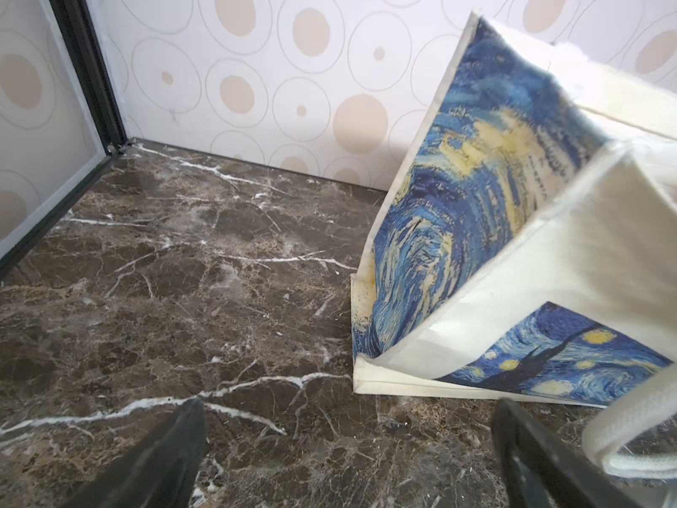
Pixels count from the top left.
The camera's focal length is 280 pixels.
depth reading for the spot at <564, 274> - 0.15 m
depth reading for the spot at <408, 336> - 0.22 m
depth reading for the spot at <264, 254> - 0.41 m
